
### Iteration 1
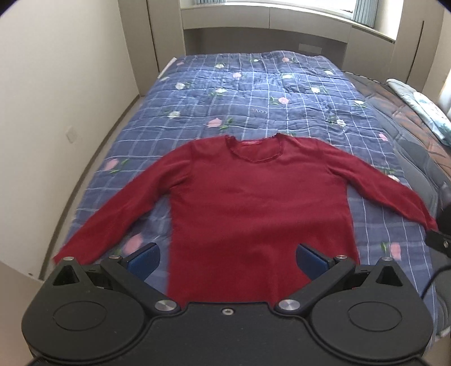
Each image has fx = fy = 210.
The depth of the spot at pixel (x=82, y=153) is 47.7 in.
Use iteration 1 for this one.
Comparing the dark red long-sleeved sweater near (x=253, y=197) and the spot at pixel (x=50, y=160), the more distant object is the spot at pixel (x=50, y=160).
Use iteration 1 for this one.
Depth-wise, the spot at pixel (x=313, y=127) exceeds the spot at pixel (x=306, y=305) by 21.9 in.

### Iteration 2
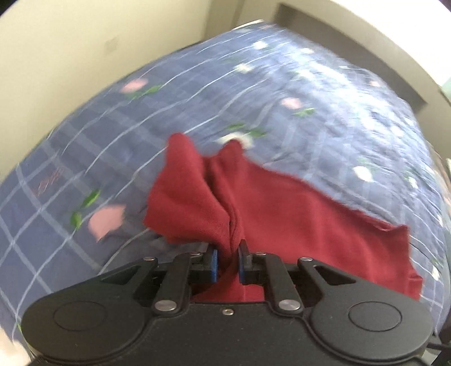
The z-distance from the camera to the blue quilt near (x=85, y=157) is 10.1 in.
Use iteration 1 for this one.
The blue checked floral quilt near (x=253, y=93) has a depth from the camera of 30.6 in.
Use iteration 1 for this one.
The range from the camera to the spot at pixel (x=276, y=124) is 25.5 in.
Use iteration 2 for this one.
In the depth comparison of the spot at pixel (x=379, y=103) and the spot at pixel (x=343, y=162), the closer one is the spot at pixel (x=343, y=162).
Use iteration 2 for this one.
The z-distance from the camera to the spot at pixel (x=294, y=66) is 22.8 in.
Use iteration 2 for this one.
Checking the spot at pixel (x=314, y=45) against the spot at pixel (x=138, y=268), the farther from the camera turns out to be the spot at pixel (x=314, y=45).
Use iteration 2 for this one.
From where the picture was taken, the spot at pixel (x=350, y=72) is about 29.7 in away.
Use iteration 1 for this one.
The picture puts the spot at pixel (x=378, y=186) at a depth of 18.2 in.
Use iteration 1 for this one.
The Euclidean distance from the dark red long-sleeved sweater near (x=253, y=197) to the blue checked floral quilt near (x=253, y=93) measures 20.4 in.
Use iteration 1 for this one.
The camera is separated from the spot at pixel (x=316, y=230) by 16.0 in.
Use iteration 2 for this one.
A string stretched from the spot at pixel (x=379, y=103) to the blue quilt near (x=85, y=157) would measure 38.8 in.
